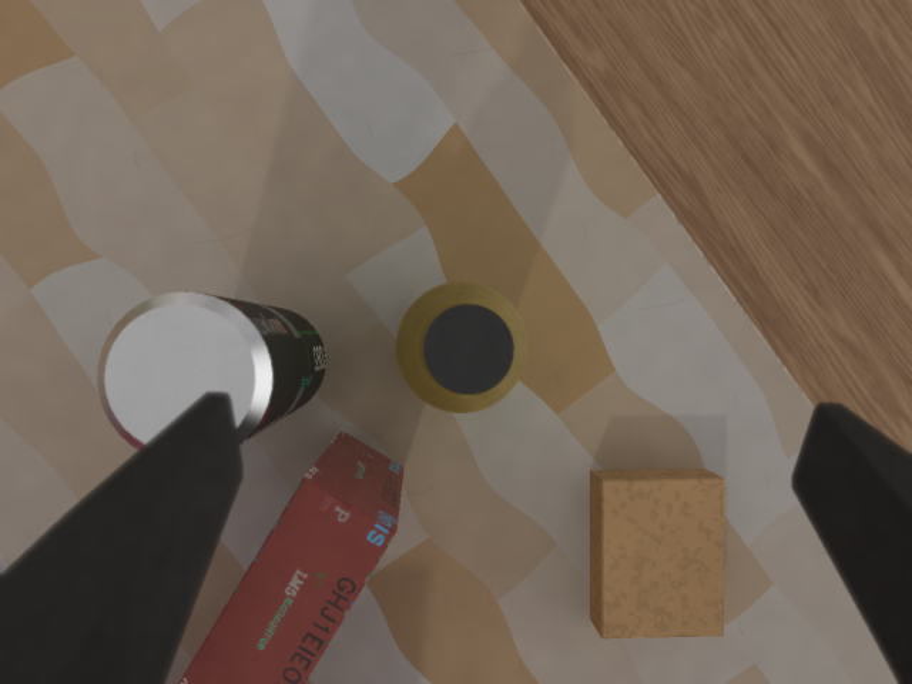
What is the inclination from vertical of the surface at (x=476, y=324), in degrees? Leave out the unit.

90

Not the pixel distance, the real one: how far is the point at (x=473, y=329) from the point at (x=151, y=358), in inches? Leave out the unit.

3.9

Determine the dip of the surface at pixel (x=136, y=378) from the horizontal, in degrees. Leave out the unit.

0

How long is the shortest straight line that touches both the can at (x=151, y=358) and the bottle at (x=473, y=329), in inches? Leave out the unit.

1.5

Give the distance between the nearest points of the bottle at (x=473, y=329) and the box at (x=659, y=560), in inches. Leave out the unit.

2.7

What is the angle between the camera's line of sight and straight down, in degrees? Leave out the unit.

3

